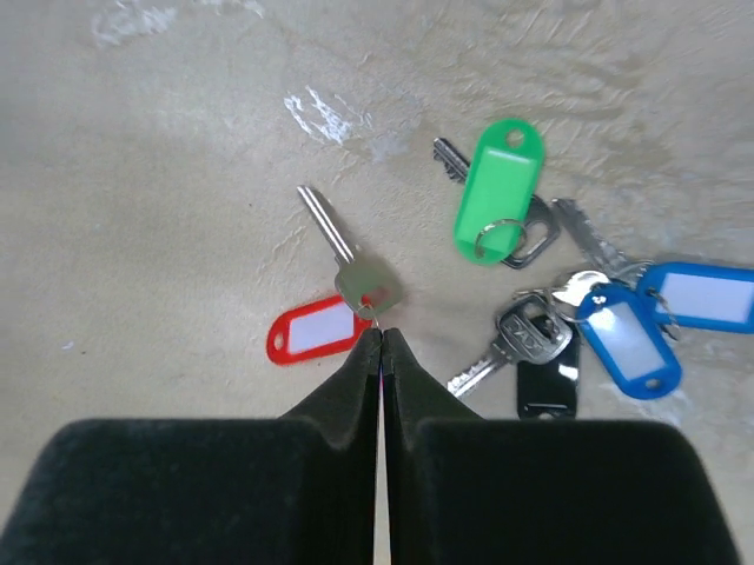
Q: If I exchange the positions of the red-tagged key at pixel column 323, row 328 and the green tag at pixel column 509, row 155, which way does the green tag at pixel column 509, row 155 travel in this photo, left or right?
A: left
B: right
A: A
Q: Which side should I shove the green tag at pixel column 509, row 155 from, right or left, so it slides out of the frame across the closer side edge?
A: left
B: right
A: A
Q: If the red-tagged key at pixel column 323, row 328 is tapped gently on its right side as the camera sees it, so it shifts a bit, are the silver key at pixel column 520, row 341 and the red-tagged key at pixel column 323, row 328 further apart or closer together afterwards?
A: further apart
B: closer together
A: A
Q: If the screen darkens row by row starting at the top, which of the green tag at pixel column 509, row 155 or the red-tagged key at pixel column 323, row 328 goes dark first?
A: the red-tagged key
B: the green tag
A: B
